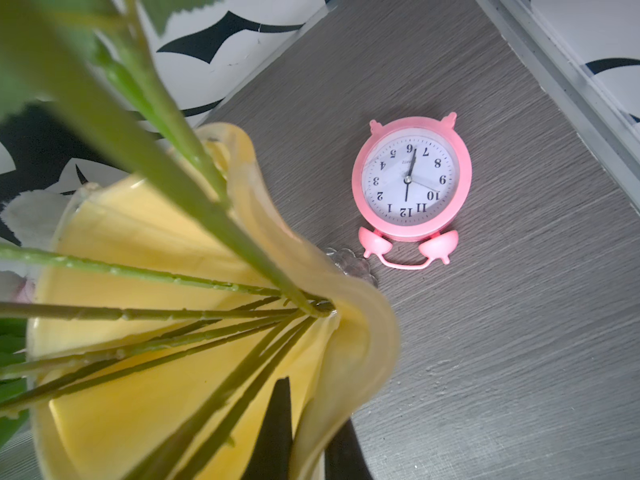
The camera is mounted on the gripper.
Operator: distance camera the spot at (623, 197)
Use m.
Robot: Its depth is about 0.223 meters.
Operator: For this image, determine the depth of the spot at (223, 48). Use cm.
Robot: 34.4 centimeters.
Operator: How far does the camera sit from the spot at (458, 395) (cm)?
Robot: Close to 25.3 centimeters.
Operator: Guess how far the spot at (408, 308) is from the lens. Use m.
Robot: Looks like 0.275 meters.
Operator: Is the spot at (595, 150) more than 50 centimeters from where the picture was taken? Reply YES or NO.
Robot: NO.
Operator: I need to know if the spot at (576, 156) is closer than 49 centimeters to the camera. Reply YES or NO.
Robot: YES.
